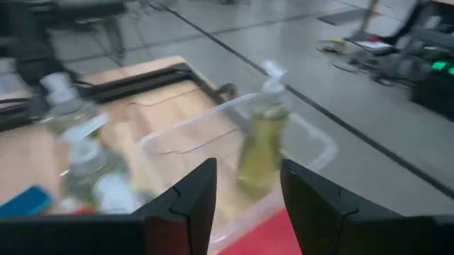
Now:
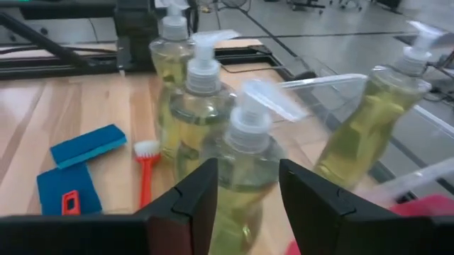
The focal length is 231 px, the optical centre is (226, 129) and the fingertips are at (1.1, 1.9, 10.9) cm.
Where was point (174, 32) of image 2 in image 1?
[63, 106]
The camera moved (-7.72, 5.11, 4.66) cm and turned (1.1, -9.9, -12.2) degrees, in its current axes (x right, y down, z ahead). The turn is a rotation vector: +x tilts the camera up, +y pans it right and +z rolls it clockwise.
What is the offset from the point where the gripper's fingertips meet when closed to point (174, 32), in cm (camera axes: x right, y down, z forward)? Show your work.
Same point in image 1: (63, 106)
Lens distortion: small
Corrected for the turn = (63, 106) rotated by (-1.1, 9.9, 12.2) degrees = (124, 86)
Shift in y = 86 - 32 = 54 px
Pixels from centre = 86 - 129 = -43 px
Depth = (focal length * move down - pixels from centre * move ahead) / shift = (231 * 5.11 - (-43) * 4.66) / 54 = (1180.41 - (-200.38)) / 54 = 1380.79 / 54 = 25.6 cm
Right of the camera = (x - centre x) * depth / focal length = (174 - 226) * 25.6 / 231 = -5.8 cm
Down from the camera = (y - centre y) * depth / focal length = (32 - 129) * 25.6 / 231 = -10.7 cm
Offset = (right, down, depth) - fingertips = (-5.8, -10.7, 25.6) - (1.1, 1.9, 10.9) = (-6.9, -12.6, 14.7) cm
Between the fingers? no
